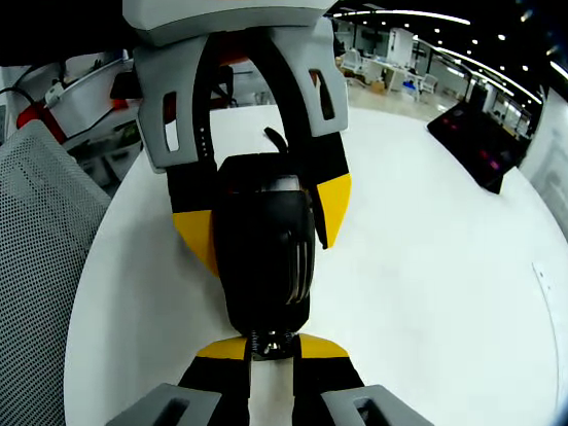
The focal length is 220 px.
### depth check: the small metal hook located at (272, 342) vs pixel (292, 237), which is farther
the small metal hook located at (272, 342)

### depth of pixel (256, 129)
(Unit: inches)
13.7 inches

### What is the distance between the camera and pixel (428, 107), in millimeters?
3075 millimeters

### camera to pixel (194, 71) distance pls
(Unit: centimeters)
7.7 centimeters

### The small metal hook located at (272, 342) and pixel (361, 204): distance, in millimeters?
146 millimeters

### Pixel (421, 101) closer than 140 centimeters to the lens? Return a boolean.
false

